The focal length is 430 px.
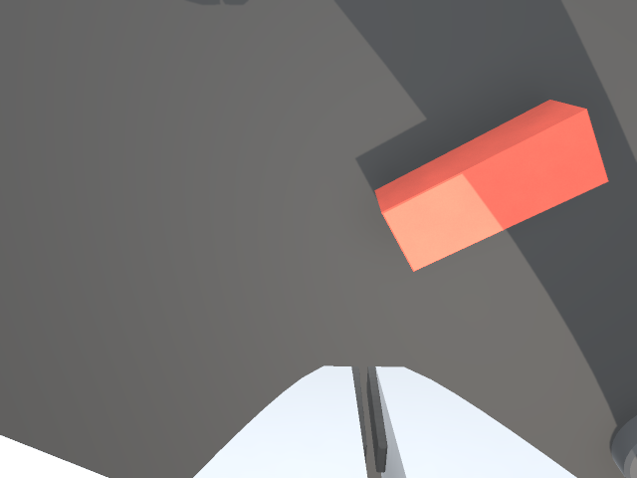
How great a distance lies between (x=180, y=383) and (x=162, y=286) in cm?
9.2

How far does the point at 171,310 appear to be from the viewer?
1.034 ft

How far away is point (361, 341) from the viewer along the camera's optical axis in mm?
323

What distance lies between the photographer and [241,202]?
279 millimetres

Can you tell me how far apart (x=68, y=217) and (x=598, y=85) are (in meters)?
0.340

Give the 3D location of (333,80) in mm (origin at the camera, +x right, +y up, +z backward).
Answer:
(9, 92, -246)

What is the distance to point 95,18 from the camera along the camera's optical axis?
0.771ft

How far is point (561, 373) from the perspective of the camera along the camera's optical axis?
333 millimetres

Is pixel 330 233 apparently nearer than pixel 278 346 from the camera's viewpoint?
Yes

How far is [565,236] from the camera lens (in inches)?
11.17

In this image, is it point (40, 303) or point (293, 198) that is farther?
point (40, 303)

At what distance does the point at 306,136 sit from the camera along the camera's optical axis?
0.260 meters

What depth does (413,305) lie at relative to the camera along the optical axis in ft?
1.014

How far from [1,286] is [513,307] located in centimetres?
37.2

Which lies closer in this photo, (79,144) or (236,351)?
(79,144)

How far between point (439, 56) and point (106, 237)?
242 mm

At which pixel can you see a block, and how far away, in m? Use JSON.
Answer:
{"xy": [493, 182], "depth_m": 0.228}

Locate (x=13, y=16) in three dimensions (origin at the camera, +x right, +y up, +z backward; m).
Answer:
(-0.169, 0.123, -0.236)
